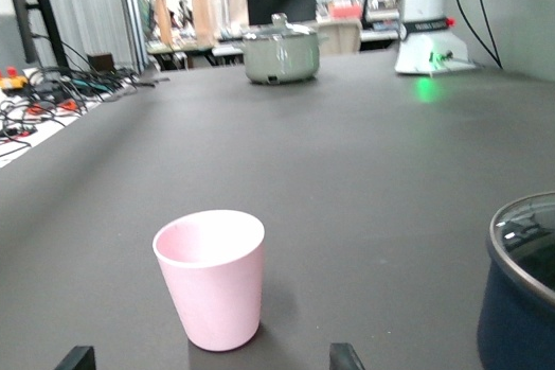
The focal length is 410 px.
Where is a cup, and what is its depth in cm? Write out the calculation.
Location: (209, 251)
Opposite edges: (208, 211), (208, 350)
Size in the image = 350 − 211 = 139 px
Actual size ≈ 10.1 cm
Depth = focal length × actual size ÷ size in the image = 410 × 10.1 ÷ 139 = 29.8 cm
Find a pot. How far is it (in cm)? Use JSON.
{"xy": [529, 314], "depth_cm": 20.8}
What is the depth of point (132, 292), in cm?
37.2
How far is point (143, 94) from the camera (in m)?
1.372
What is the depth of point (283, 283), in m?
0.362
